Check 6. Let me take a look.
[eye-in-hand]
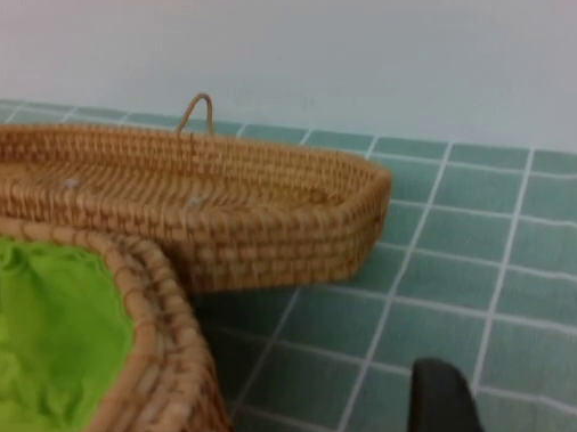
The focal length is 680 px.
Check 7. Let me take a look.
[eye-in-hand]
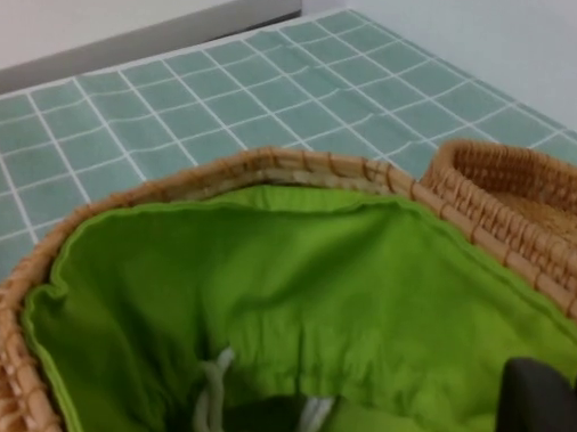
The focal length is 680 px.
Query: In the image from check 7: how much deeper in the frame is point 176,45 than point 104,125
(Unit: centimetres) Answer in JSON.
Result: {"answer_cm": 14.5}
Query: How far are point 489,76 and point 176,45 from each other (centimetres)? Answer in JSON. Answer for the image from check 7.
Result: {"answer_cm": 27.7}
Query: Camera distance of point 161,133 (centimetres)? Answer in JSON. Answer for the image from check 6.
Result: {"answer_cm": 38.6}
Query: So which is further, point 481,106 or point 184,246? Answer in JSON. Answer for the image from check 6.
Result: {"answer": "point 481,106"}
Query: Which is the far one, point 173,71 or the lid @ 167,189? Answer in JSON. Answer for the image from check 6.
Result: {"answer": "point 173,71"}
